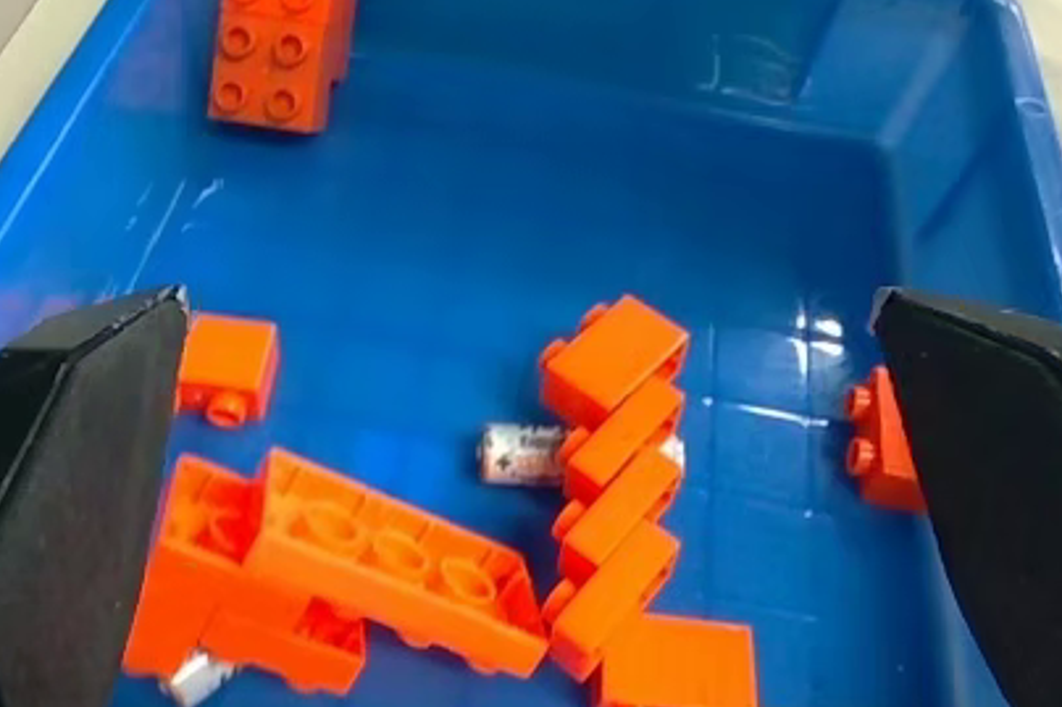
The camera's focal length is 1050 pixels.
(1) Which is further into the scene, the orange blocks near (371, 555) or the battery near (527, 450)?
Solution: When the orange blocks near (371, 555) and the battery near (527, 450) are compared by camera distance, the farther is the battery.
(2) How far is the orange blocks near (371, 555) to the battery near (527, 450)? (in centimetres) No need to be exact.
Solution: Going straight from the orange blocks near (371, 555) to the battery near (527, 450) covers 5 cm.
